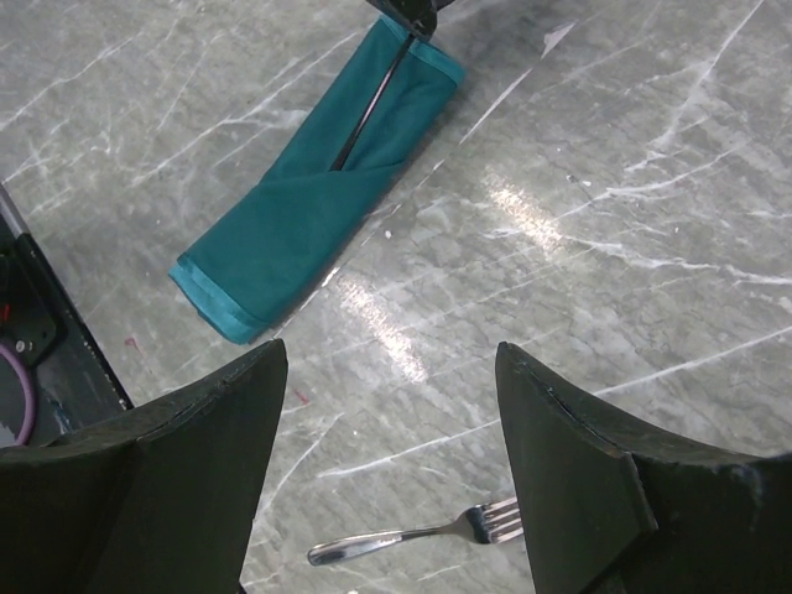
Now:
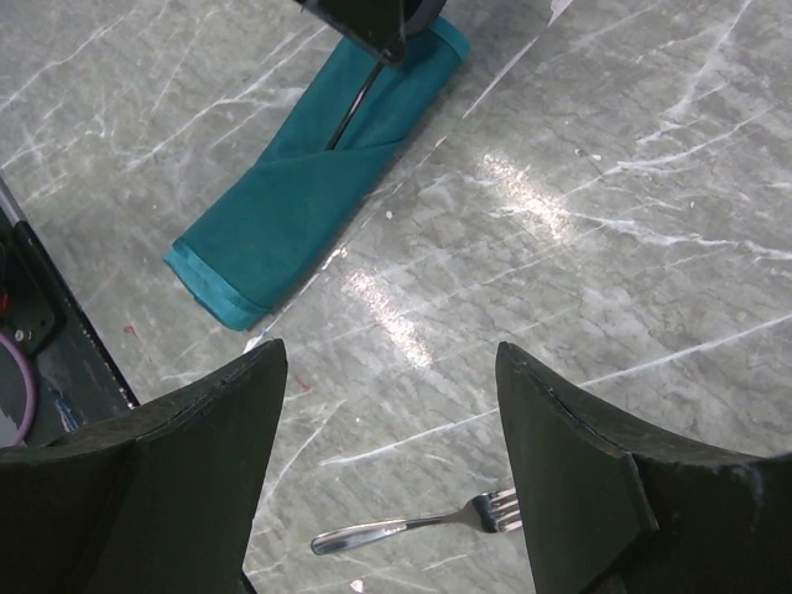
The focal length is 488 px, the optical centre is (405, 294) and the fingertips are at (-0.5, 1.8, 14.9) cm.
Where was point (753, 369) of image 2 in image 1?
[734, 387]
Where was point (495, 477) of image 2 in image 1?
[488, 489]
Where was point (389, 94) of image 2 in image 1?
[390, 119]
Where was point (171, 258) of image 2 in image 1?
[175, 272]
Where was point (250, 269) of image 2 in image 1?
[252, 284]
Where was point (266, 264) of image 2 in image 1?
[268, 279]
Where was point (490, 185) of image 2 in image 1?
[485, 207]
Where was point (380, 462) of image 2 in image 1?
[376, 474]
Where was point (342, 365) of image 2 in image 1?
[340, 379]
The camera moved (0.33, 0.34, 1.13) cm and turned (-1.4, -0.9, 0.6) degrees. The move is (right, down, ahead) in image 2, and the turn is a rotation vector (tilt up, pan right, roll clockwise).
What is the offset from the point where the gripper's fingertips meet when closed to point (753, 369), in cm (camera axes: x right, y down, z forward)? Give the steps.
Match in image 1: (734, 387)
Lens distortion: small
With the camera's turn undone = (734, 387) rotated by (1.4, 0.9, -0.6) degrees = (745, 372)
Disparity in x = 745 - 753 = -8 px, too small to triangulate
Depth by eye ≈ 24.5 cm
Right of the camera ≈ 17.7 cm
Down from the camera ≈ 3.8 cm
From the fingertips = (right, down, depth) - fingertips = (17.7, 3.8, 24.5) - (-0.5, 1.8, 14.9) = (18.2, 2.0, 9.6) cm
Between the fingers? no
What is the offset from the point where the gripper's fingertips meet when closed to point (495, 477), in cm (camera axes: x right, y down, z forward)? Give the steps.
Match in image 1: (488, 489)
Lens distortion: small
With the camera's turn undone = (488, 489) rotated by (1.4, 0.9, -0.6) degrees = (497, 475)
Disparity in x = 497 - 495 = 2 px, too small to triangulate
Depth by eye ≈ 28.9 cm
Right of the camera = (x - centre x) * depth / focal length = (495 - 405) * 28.9 / 488 = 5.3 cm
Down from the camera = (y - centre y) * depth / focal length = (477 - 294) * 28.9 / 488 = 10.8 cm
From the fingertips = (right, down, depth) - fingertips = (5.3, 10.8, 28.9) - (-0.5, 1.8, 14.9) = (5.8, 9.0, 14.0) cm
Between the fingers? no
